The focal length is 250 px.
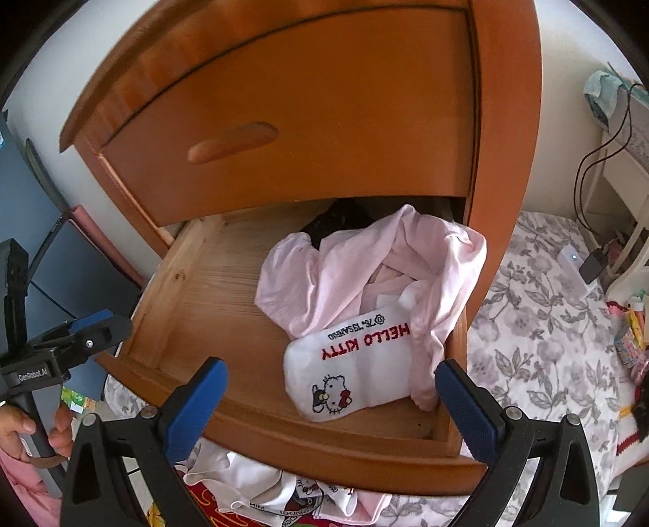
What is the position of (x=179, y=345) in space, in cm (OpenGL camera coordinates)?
(-19.8, -7.9, -28.2)

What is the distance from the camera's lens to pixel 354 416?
194 millimetres

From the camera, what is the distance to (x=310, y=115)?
14.3 centimetres

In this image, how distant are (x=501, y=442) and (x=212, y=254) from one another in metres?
0.408

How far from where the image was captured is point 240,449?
110 mm

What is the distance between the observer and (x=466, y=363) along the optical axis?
14.1 centimetres

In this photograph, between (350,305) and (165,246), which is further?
(165,246)

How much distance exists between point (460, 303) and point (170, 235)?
0.373m

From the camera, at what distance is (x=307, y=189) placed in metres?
0.201

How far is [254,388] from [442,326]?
18.6cm

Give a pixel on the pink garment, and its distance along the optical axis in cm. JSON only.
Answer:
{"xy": [365, 276], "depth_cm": 20.2}

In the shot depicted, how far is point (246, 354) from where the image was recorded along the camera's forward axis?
0.254m

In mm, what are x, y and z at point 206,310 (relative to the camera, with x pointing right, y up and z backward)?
(-164, -33, -304)

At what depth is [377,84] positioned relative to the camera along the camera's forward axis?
114 mm

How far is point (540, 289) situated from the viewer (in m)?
0.353

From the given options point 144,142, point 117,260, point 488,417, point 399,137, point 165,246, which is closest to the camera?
point 488,417

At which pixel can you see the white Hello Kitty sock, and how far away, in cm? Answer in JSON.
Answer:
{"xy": [348, 365], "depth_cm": 20.2}

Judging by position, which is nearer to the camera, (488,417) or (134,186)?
(488,417)

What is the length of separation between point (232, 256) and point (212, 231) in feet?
0.248
